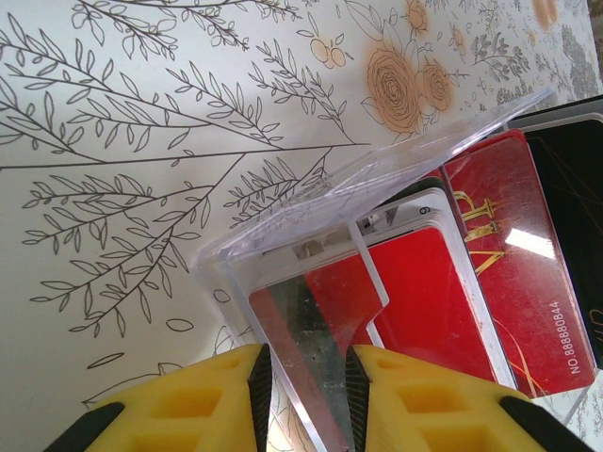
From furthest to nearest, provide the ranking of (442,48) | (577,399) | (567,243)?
(577,399) → (442,48) → (567,243)

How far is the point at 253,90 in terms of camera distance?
124 millimetres

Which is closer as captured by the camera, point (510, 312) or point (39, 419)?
point (39, 419)

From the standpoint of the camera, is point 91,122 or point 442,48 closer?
point 91,122

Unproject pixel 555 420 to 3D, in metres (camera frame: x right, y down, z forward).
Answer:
(0.039, 0.030, 0.057)

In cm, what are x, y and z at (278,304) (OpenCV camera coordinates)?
(-0.7, 2.0, 9.6)

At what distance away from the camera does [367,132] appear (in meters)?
0.160

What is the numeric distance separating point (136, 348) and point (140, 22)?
0.291 feet

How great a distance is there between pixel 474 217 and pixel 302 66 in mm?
85

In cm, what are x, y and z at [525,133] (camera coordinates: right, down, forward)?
(6.0, -2.5, 9.9)

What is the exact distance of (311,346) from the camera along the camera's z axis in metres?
0.098

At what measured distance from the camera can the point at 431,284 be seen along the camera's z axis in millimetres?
93

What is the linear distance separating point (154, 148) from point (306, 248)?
0.050m

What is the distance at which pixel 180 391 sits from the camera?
0.229ft

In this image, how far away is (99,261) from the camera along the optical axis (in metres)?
0.089

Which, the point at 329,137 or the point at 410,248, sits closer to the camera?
the point at 410,248

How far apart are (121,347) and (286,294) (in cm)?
4.3

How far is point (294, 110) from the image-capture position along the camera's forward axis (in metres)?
0.134

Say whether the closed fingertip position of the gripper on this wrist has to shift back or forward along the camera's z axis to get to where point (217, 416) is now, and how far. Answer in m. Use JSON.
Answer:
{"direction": "back", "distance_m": 0.035}

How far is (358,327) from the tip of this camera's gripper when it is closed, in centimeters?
1.5

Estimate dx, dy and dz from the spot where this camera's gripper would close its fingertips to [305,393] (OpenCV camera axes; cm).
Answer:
(-0.2, 1.3, 0.9)

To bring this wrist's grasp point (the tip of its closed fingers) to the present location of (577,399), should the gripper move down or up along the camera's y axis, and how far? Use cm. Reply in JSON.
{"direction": "down", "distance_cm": 10.1}

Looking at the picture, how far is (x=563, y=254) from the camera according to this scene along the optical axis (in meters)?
0.106

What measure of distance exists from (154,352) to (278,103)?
0.089 meters

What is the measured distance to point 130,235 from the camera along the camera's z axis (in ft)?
0.307

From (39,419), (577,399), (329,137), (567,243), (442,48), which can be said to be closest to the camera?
(39,419)

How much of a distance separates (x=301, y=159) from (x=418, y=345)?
0.074m
